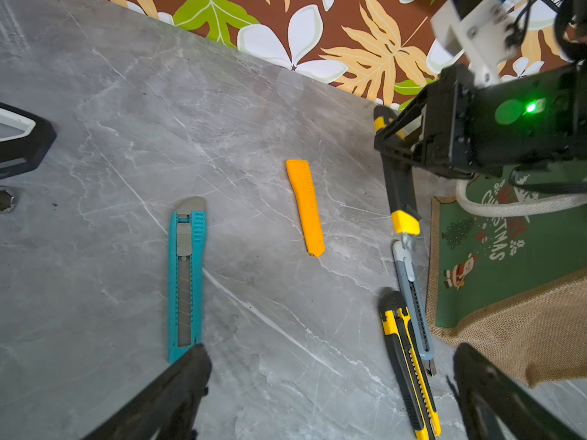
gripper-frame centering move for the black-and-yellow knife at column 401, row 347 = 8.3 cm to the right, 16.6 cm down.
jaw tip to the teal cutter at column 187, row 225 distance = 22.4 cm.
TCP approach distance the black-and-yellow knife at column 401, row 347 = 13.0 cm.
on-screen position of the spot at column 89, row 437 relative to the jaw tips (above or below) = Below.
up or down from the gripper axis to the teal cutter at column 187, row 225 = Down.
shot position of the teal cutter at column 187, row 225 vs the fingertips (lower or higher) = Higher.
